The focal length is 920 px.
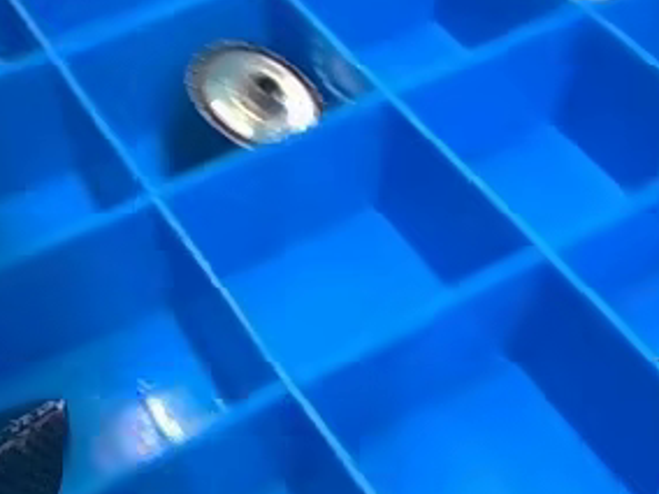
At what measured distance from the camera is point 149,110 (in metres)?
0.23

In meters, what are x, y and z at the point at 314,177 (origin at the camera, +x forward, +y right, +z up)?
(0.209, -0.004, 0.015)

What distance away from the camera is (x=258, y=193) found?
0.20 m

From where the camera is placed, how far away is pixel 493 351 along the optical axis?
190 millimetres

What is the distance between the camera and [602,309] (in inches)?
6.52

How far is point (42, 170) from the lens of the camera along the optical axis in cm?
22.6

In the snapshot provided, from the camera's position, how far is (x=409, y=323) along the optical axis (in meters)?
0.17

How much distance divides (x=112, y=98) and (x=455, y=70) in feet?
0.27

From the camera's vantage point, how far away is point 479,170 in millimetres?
236

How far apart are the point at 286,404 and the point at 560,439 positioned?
2.50 inches

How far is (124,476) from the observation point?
5.64 inches

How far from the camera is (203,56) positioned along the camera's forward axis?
220 millimetres

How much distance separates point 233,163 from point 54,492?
107 mm

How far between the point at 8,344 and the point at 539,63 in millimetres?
139

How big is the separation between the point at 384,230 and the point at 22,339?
0.09 m

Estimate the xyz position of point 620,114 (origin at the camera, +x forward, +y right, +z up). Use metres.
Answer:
(0.223, 0.068, 0.031)

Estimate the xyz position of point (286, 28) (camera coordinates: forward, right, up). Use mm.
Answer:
(230, -11, 53)
